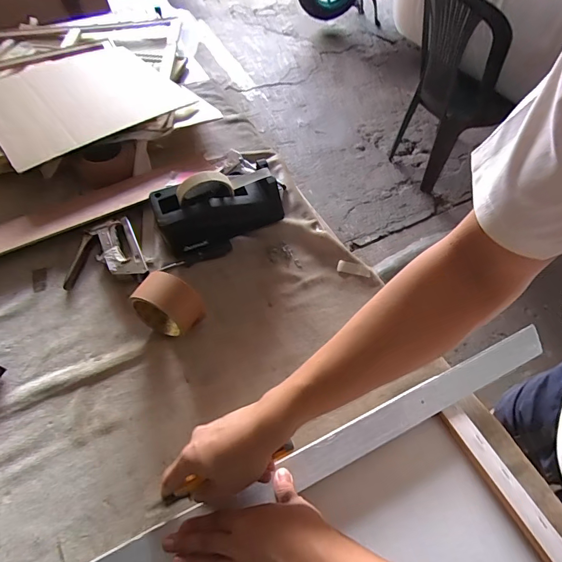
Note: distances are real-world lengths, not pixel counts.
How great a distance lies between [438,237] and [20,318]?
1.565 meters

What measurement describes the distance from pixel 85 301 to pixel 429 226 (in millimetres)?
1535

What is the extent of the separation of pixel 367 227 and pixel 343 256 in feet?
3.782

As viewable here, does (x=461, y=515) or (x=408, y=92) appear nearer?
(x=461, y=515)

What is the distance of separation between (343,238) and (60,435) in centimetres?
140.3

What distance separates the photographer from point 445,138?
65.38 inches

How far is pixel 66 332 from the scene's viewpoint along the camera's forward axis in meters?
0.563

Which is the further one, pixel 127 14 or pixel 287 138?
pixel 287 138

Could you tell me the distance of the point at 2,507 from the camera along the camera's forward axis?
437 mm

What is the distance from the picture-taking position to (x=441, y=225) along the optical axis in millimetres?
1744

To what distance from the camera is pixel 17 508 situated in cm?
43.5

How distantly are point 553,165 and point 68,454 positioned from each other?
1.839 ft

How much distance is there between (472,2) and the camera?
53.41 inches

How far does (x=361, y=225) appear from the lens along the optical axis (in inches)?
68.65

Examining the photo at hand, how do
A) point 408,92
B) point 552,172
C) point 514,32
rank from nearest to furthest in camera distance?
point 552,172, point 514,32, point 408,92

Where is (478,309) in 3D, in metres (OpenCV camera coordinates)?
(0.165, 0.024, 0.324)

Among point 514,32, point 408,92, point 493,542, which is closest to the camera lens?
point 493,542

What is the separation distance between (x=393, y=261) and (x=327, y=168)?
0.657 m

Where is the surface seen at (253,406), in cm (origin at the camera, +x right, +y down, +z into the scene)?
(-2.7, 12.5, 38.3)

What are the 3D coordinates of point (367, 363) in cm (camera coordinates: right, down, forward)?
(7.7, 7.4, 34.6)

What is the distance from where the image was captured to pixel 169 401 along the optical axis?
509 millimetres

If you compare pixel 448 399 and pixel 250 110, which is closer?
pixel 448 399

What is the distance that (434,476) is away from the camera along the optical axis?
17.87 inches
